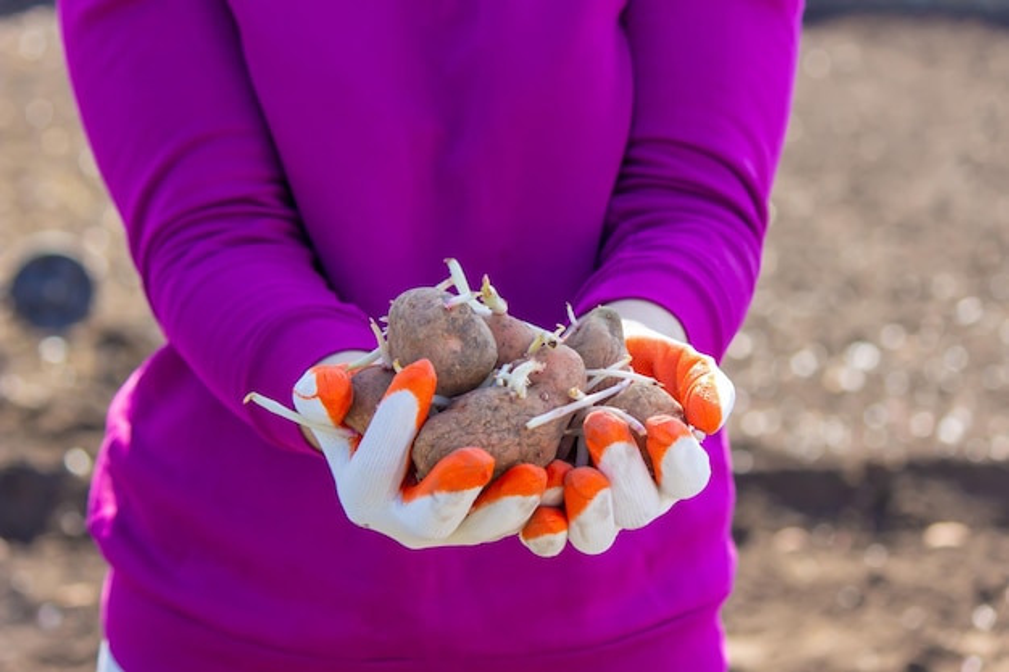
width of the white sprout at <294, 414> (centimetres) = 0.5
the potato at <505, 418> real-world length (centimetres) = 9.6
